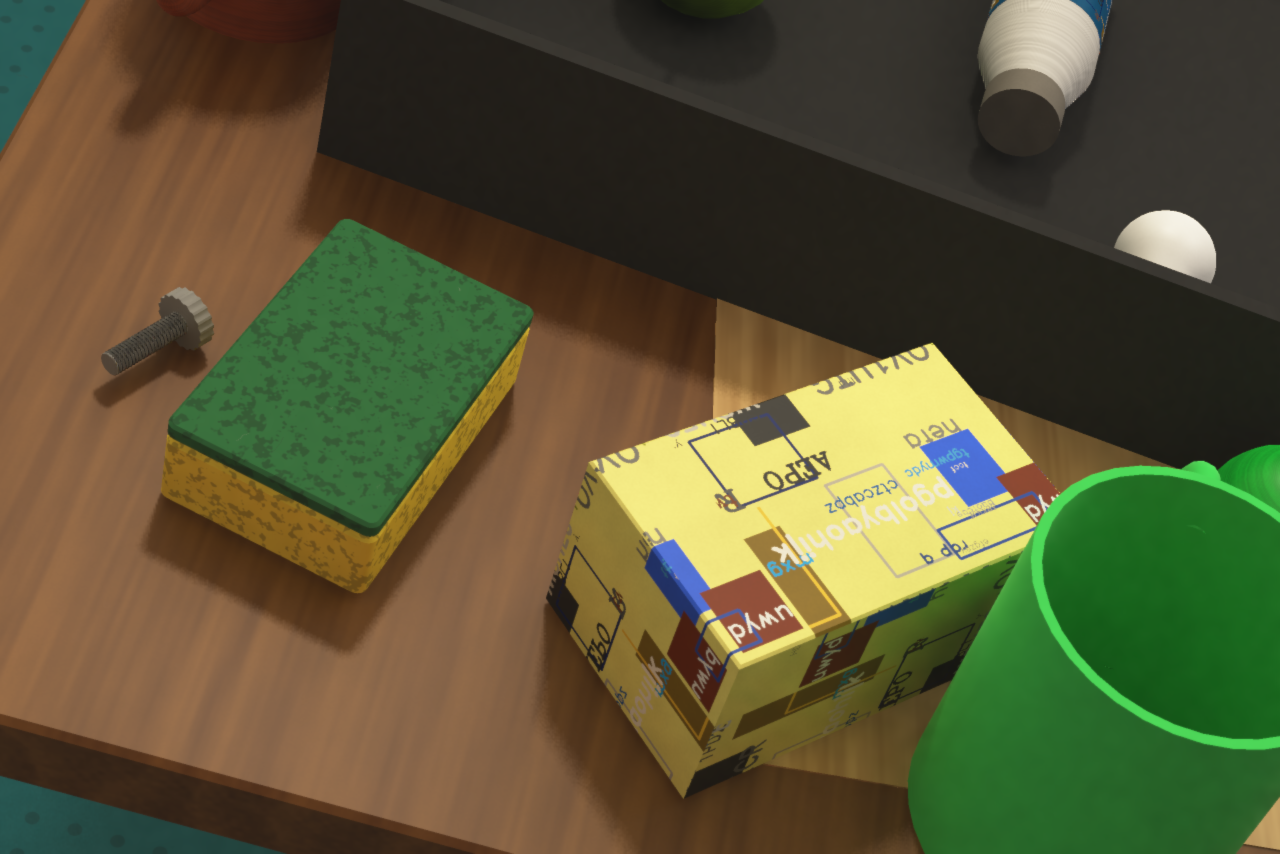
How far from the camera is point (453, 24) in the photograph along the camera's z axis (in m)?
0.751

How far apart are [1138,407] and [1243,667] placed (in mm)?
136

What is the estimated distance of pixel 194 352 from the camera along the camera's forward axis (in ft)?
2.408

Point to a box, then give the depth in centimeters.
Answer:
[795,562], 64.5 centimeters

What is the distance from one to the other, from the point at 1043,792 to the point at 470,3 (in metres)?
0.395

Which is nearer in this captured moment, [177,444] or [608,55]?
[177,444]

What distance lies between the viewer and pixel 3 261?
74.1cm

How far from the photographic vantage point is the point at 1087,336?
0.767m

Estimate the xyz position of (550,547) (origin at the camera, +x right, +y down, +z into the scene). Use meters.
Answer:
(-0.027, 0.036, 0.714)

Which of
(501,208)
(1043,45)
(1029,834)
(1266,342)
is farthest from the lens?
(1043,45)

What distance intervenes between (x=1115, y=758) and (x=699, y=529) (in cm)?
12.8

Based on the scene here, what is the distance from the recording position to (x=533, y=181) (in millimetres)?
787

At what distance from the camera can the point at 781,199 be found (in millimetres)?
763

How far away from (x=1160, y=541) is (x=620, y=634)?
0.153 meters

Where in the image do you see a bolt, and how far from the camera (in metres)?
(172, 326), 0.722 metres

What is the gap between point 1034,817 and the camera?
62.4cm

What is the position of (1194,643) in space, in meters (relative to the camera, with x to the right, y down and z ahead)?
(0.159, 0.062, 0.679)

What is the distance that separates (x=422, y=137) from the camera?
78.8cm

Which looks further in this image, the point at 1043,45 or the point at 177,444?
the point at 1043,45
